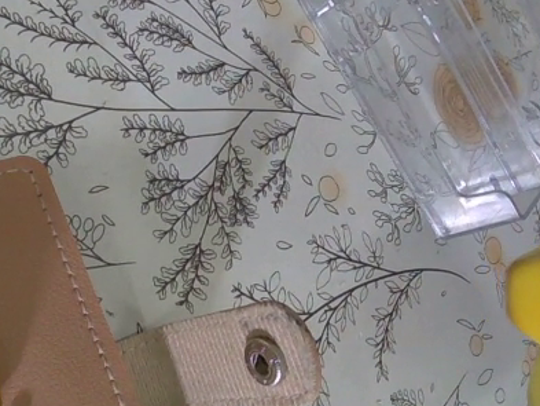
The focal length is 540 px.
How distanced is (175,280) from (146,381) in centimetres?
2.6

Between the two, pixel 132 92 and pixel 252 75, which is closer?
pixel 132 92

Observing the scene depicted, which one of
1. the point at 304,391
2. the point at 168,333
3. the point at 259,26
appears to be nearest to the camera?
the point at 304,391

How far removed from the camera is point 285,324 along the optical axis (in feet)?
0.334

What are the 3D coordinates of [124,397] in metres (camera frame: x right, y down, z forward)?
(-0.030, 0.040, 0.111)

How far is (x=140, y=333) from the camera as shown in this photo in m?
0.129

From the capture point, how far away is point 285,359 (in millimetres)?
104

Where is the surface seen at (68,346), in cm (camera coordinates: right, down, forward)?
(-4.1, 2.9, 10.7)

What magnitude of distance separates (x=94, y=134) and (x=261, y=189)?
5.2cm

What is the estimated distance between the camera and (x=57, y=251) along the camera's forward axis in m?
0.110

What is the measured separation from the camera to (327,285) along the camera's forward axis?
6.68 inches

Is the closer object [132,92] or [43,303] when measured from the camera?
[43,303]

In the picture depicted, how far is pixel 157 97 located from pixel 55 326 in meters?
0.067

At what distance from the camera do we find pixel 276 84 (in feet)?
0.567

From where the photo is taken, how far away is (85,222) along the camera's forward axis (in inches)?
5.00

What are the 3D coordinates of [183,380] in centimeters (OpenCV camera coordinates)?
(-2.1, 4.3, 13.0)

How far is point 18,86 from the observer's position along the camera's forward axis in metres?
0.123

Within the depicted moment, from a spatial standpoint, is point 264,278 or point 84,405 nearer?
point 84,405

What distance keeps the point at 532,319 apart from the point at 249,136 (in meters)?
0.089

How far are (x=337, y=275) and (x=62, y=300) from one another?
91 millimetres

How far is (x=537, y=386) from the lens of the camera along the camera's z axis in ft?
0.309

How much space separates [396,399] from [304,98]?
0.103 metres

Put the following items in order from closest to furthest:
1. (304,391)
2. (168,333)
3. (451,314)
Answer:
(304,391) → (168,333) → (451,314)
